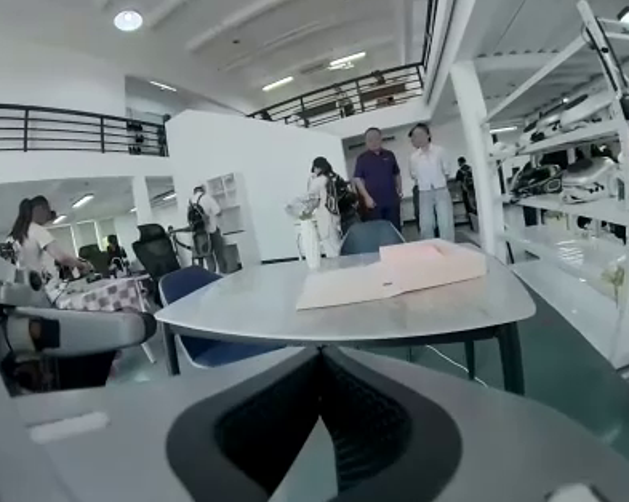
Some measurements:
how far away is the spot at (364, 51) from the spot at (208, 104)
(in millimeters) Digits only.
5486
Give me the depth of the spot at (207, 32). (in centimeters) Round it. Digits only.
477
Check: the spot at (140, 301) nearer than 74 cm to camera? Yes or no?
No.
